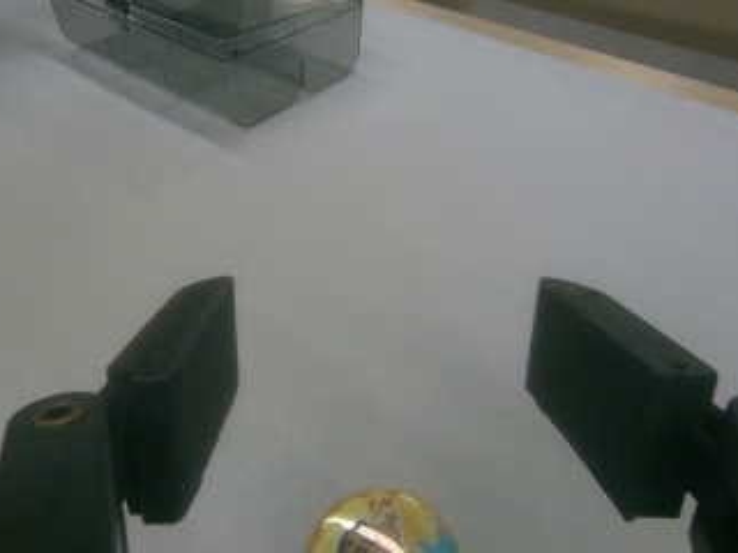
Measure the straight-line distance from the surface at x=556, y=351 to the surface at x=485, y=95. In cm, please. That's roughly 30.1 centimetres.
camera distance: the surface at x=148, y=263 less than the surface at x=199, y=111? Yes.
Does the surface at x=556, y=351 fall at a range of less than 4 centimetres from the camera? No.
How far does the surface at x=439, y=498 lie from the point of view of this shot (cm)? 15.8 centimetres from the camera.
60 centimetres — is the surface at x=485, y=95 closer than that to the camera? Yes.
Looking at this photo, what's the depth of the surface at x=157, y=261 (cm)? Somewhere near 21.8 centimetres.
